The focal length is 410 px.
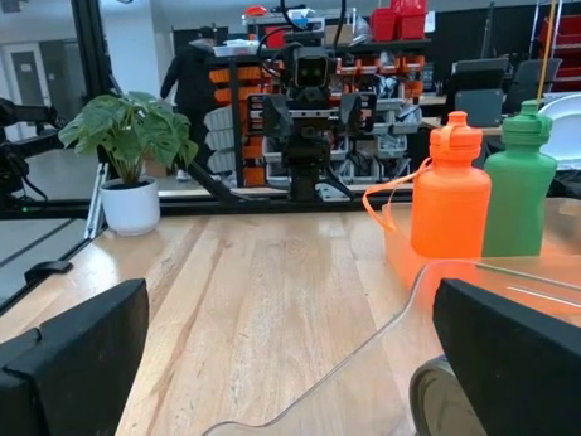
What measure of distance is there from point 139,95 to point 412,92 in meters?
2.085

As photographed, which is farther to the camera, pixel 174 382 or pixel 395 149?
pixel 395 149

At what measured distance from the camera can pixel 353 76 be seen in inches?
94.72

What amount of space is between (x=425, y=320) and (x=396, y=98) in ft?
7.008

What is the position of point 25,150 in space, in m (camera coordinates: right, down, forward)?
(-0.560, -0.143, 0.809)

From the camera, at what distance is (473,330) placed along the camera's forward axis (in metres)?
0.092

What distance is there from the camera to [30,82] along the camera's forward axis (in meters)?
4.335

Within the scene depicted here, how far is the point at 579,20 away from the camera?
478.5cm

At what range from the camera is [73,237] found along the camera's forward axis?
72.7 centimetres

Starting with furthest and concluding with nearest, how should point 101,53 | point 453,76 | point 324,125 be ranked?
point 453,76 → point 101,53 → point 324,125

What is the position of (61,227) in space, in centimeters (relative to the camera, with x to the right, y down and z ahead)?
(-43.8, 1.8, 73.5)

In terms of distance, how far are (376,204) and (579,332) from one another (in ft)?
2.281

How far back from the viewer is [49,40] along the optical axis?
4267 millimetres

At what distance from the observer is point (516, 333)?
80 millimetres

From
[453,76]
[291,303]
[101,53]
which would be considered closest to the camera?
[291,303]

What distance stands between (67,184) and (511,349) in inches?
38.71

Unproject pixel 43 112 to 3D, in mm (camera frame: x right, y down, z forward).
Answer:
(-535, -228, 832)

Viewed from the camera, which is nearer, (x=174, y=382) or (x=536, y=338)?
(x=536, y=338)

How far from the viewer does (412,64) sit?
236.1 cm

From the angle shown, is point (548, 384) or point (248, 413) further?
point (248, 413)

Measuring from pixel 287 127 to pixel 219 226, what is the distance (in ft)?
0.806

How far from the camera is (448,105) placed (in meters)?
2.439

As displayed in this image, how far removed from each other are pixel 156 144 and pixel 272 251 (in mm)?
255
